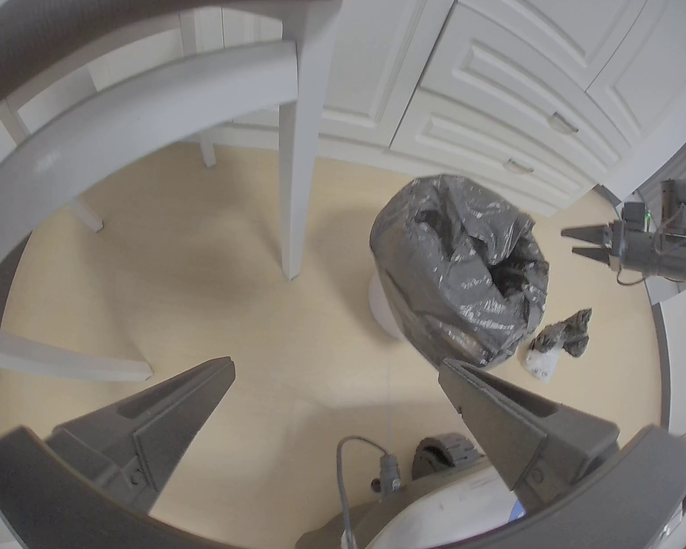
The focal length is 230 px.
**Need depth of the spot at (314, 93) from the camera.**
12.9 centimeters

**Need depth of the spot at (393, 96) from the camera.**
39.4 centimeters

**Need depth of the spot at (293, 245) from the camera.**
31.8 centimeters

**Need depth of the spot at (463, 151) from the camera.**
51.5 centimeters

